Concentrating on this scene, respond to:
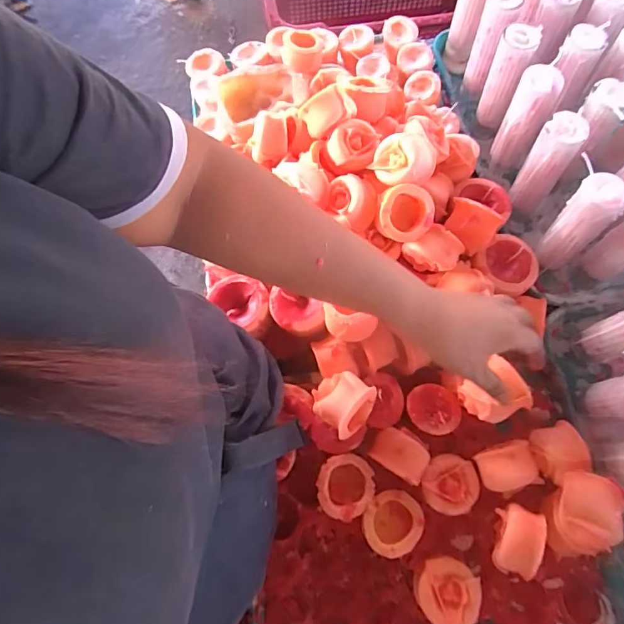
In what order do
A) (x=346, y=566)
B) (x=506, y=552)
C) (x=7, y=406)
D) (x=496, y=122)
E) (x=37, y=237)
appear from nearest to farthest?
1. (x=7, y=406)
2. (x=37, y=237)
3. (x=506, y=552)
4. (x=346, y=566)
5. (x=496, y=122)

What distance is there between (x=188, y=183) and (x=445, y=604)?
0.416m

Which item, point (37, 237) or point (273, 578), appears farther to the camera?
point (273, 578)

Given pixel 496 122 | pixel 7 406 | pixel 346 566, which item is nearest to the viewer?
pixel 7 406

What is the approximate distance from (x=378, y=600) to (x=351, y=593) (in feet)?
0.083

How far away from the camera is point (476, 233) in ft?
1.506

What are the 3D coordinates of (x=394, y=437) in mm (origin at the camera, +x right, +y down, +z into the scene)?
(82, 119, 461)

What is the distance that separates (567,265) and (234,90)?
1.529 feet

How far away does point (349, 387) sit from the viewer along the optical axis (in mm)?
438

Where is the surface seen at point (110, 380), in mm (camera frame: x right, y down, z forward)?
(-74, 24, 181)

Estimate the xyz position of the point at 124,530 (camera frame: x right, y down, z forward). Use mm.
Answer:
(-69, 80, 188)

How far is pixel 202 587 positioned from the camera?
34.8 cm

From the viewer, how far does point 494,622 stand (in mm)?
453

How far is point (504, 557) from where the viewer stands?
1.415 ft

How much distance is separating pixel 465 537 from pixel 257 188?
392 mm

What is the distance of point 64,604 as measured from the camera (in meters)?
0.168

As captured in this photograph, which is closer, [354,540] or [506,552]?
[506,552]

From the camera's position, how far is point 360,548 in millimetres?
481

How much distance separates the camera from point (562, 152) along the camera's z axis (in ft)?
1.374

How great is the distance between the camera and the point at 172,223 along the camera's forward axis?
1.013ft

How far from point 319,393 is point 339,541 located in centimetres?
15.3

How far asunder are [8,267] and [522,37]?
1.668 ft

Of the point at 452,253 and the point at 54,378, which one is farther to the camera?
the point at 452,253
